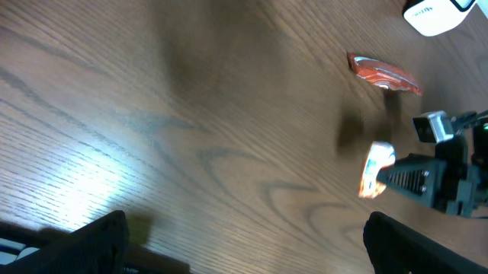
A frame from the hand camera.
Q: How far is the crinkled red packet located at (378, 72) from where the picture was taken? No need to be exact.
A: 43cm.
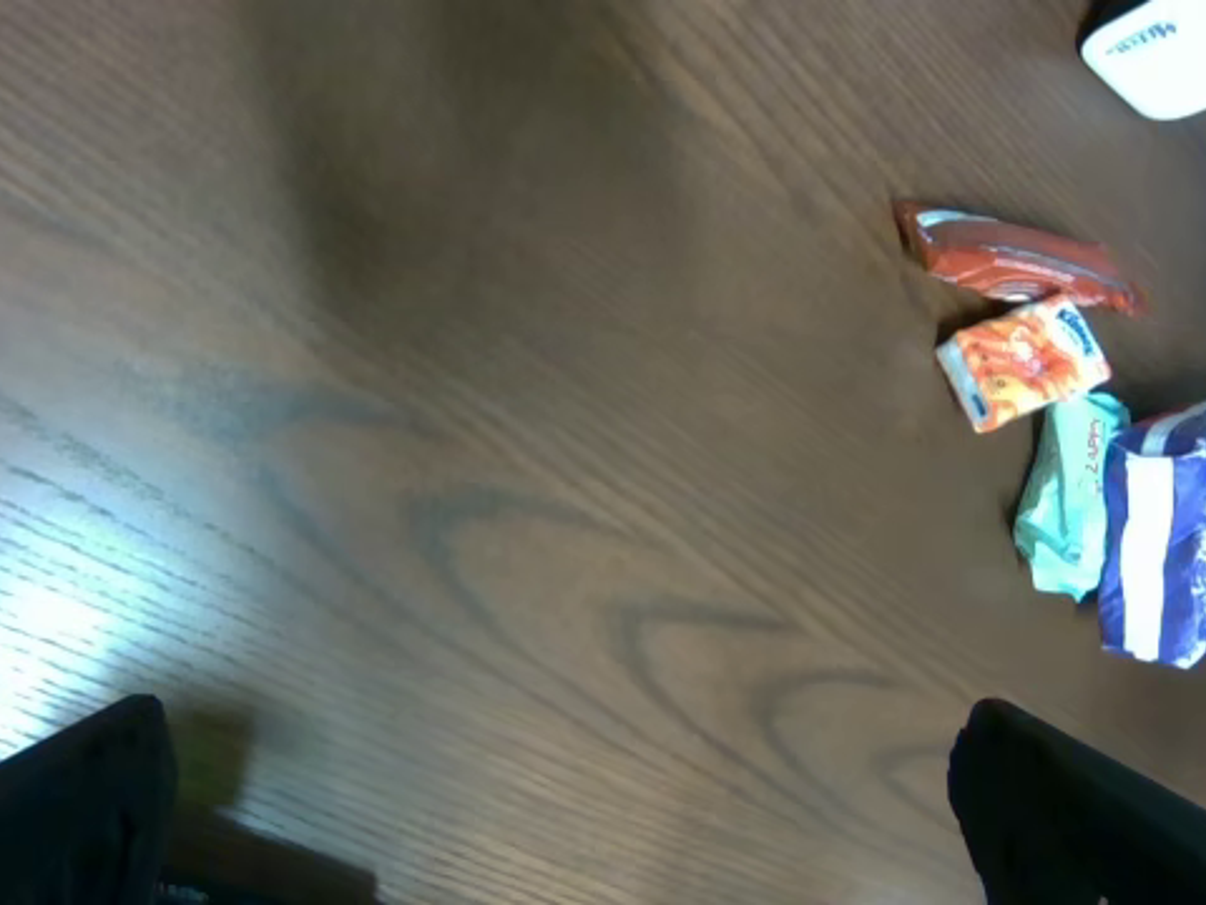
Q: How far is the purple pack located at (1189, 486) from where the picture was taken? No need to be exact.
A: 42cm.
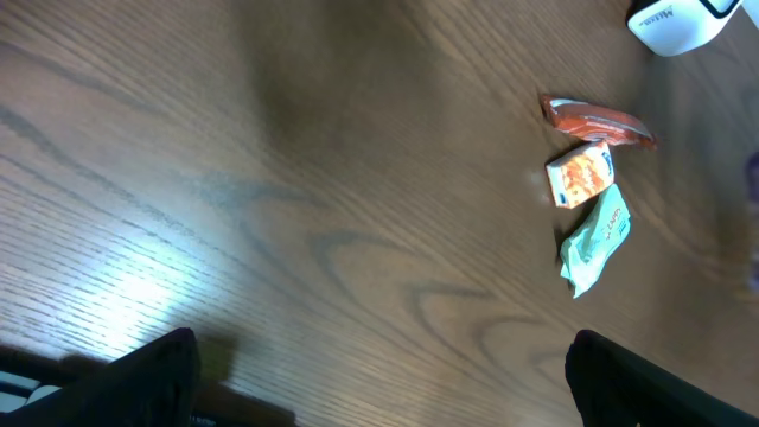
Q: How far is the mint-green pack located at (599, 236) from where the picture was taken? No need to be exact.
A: 45cm.
